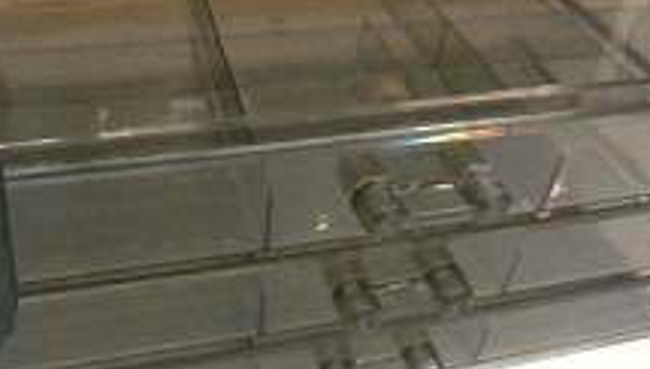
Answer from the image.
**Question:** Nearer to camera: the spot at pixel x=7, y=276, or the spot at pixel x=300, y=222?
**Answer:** The spot at pixel x=7, y=276

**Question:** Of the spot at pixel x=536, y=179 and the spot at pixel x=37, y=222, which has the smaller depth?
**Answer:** The spot at pixel x=37, y=222

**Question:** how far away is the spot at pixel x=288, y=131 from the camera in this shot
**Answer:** 13.6 centimetres

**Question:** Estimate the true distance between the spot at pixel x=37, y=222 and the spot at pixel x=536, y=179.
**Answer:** 11.5 centimetres

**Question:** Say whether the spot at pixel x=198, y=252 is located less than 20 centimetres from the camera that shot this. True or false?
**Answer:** True

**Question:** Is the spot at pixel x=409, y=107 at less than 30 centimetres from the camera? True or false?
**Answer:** True

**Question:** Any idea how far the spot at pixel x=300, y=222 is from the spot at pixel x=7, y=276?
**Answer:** 7.5 centimetres

